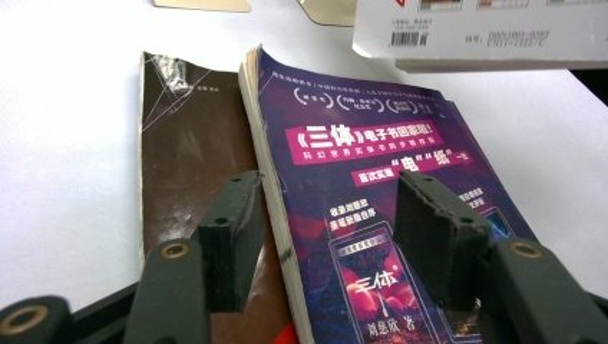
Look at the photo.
Question: Distance of the purple cover at 373,144 from the lens?
Answer: 20.5cm

Question: i need the depth for the brown book at 187,156
Answer: 17.0cm

Question: What depth does the camera see pixel 509,42 at?
Answer: 19.9cm

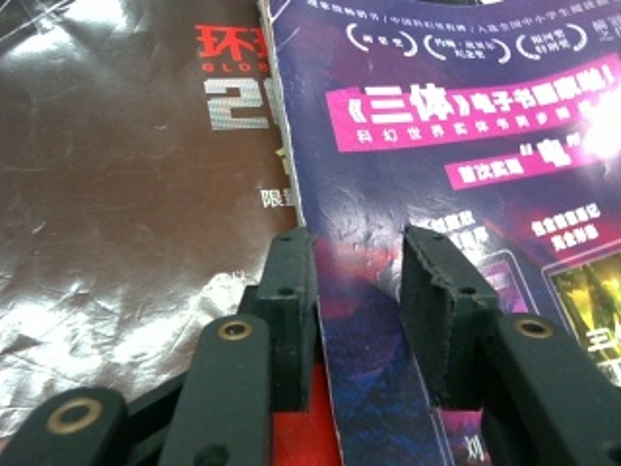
Question: Distance of the dark brown magazine at 98,224 from the lens?
Answer: 10.8cm

Question: i need the depth for pixel 588,136
Answer: 15.5cm

Question: What depth does the camera see pixel 0,255 at?
Answer: 9.9cm

